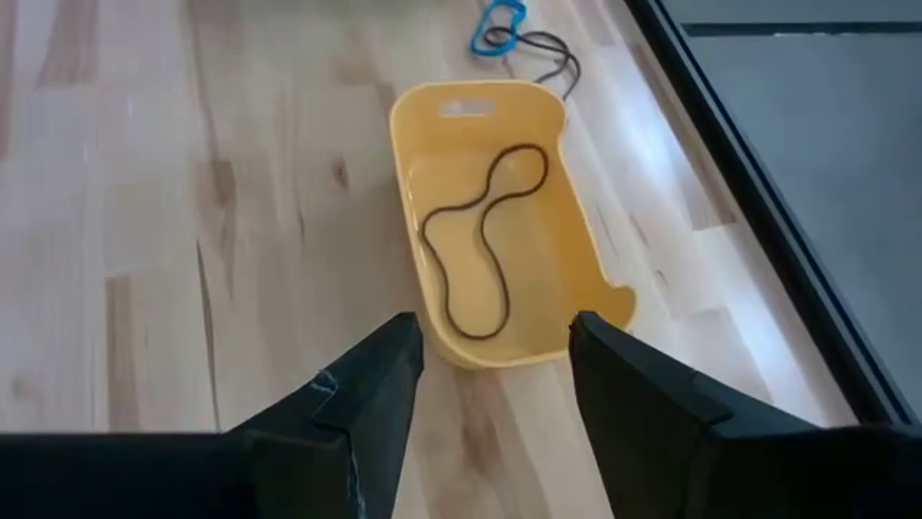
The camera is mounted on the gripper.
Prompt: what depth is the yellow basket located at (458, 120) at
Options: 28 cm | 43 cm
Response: 28 cm

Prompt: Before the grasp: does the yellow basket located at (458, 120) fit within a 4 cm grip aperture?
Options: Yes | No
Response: No

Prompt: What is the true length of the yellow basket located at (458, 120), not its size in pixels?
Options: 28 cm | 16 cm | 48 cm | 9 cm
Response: 16 cm

